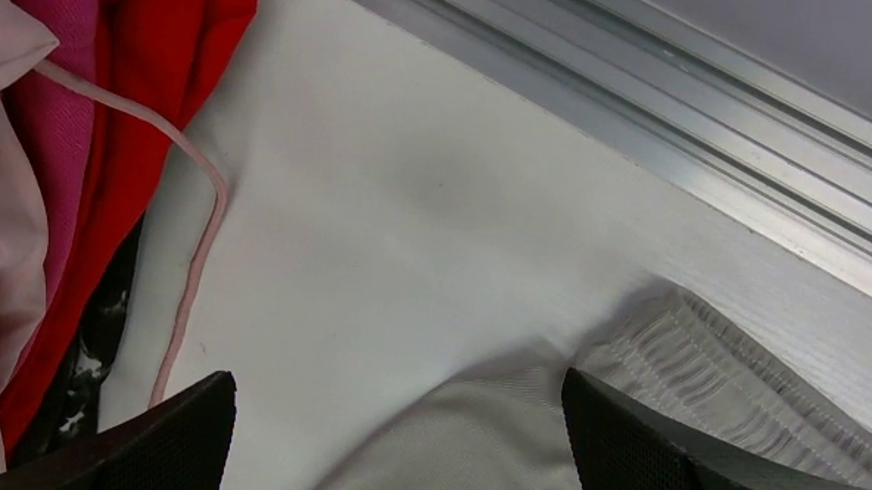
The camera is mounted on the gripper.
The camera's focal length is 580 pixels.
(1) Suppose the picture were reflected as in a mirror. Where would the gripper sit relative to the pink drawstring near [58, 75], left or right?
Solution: left
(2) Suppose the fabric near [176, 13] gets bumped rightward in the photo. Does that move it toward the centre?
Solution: yes
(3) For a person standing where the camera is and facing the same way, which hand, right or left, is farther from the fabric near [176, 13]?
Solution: right
